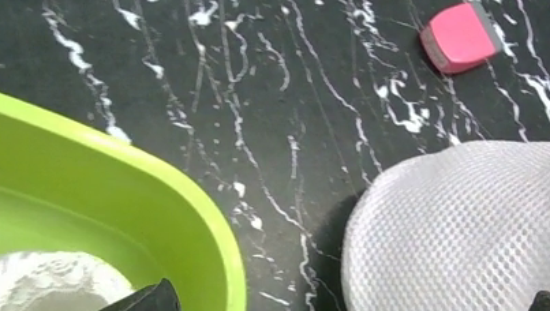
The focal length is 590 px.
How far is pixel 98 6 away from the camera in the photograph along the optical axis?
359 mm

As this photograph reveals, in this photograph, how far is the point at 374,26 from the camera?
417 mm

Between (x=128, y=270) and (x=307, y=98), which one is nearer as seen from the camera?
(x=128, y=270)

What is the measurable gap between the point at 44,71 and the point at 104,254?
0.345ft

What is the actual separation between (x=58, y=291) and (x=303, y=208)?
0.538 feet

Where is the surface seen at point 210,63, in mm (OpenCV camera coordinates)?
(-36, -54, 368)

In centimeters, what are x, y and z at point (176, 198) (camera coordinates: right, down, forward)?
(-4.0, 1.9, 25.3)

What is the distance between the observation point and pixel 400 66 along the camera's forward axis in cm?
41.2

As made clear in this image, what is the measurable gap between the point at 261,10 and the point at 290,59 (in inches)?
1.44

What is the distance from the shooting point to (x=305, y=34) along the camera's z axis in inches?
15.58

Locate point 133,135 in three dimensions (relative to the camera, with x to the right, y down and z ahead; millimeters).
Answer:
(-75, -10, 338)

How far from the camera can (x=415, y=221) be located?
29.5 centimetres

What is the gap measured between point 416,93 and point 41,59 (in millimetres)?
231

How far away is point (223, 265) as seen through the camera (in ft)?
0.80

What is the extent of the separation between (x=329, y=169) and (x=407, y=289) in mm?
110

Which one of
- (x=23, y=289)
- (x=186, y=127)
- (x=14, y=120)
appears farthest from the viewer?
(x=186, y=127)

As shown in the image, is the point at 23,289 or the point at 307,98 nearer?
the point at 23,289

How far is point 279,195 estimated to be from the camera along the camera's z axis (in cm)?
35.1

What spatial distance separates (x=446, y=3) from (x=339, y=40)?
0.340 feet

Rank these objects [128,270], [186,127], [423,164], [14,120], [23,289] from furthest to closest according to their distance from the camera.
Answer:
1. [186,127]
2. [423,164]
3. [128,270]
4. [14,120]
5. [23,289]

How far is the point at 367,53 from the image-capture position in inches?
16.02

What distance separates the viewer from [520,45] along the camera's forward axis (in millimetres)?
457

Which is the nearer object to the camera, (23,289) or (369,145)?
(23,289)
